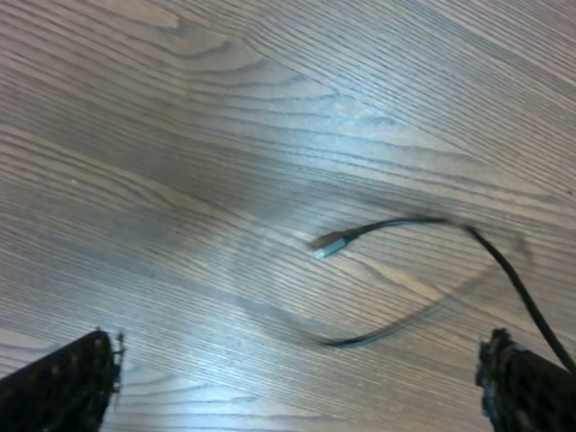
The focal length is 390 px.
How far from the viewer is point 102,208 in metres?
0.315

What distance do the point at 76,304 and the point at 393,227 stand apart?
27.8 centimetres

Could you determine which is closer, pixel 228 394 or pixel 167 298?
pixel 167 298

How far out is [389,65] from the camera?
314 mm

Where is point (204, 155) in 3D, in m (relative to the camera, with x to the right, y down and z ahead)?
(-0.066, -0.048, 0.314)

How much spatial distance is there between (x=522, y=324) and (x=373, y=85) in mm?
283

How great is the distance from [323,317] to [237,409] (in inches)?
4.80

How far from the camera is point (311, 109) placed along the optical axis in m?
0.316

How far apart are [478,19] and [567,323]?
0.314 meters

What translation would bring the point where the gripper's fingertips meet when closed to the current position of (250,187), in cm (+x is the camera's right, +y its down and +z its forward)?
(-3.4, -5.7, 22.9)

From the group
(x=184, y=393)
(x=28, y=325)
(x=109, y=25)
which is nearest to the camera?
(x=109, y=25)

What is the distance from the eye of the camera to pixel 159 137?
1.010 ft

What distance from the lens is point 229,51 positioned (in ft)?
0.983

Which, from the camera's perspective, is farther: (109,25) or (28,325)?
(28,325)

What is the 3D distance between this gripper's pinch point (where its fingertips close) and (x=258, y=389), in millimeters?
303

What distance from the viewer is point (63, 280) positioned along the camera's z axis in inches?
12.78

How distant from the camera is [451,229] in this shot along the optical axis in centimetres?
35.2

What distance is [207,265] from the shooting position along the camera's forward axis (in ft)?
1.099

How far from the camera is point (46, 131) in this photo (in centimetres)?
29.9

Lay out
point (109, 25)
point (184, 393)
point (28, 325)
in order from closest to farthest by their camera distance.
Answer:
point (109, 25) < point (28, 325) < point (184, 393)

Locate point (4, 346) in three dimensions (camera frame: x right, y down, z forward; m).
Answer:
(-0.237, 0.109, 0.332)

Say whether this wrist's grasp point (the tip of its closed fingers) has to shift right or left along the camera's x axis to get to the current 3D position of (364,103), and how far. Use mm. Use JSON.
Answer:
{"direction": "right", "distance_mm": 60}

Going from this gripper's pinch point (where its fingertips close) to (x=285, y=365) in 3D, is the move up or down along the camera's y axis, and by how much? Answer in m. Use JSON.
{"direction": "down", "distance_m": 0.106}

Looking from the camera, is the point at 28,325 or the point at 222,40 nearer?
the point at 222,40

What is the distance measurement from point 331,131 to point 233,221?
111 mm

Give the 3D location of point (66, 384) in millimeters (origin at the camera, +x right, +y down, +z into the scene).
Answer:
(-43, 33, 77)

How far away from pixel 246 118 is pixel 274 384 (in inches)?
9.62
